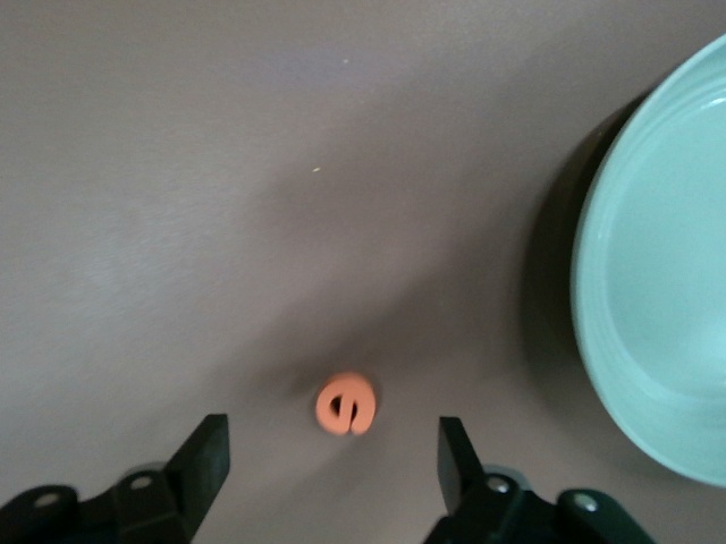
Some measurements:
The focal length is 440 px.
Input: From the wrist camera view, how far is the green plate @ (670,329) from the fingertips?
Output: Measured from the fingertips, the green plate @ (670,329) is 0.155 m away.
